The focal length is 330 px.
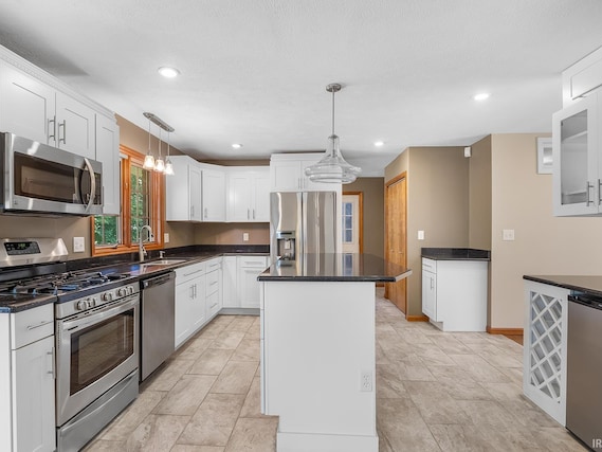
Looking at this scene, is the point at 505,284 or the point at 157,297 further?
the point at 505,284

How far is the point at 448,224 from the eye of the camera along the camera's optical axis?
4.60m

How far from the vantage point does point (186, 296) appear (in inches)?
136

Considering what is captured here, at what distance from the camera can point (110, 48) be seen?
6.60 ft

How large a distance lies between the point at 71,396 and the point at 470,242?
454 cm

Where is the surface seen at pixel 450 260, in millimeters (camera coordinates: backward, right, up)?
(-4086, 1816, -427)

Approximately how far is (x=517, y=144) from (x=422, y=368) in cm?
284

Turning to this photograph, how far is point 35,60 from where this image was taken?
84.2 inches

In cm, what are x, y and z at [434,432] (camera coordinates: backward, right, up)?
(-208, 83, -129)

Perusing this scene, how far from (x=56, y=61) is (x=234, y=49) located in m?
1.23

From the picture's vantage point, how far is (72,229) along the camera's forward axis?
2.62m

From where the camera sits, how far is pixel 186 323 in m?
3.44

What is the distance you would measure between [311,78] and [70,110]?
173 centimetres

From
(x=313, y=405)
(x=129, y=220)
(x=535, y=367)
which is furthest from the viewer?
(x=129, y=220)

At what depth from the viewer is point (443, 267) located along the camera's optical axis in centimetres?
412

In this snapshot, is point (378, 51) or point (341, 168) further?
point (341, 168)

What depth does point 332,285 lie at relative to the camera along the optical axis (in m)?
1.95

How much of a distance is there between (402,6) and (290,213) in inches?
123

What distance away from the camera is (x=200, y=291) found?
3.87 m

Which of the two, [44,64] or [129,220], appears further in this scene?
[129,220]

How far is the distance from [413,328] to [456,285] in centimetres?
77

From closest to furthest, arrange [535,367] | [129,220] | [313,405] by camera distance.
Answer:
[313,405] → [535,367] → [129,220]

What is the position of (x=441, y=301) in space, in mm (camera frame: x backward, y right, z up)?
(-4117, 1728, -927)
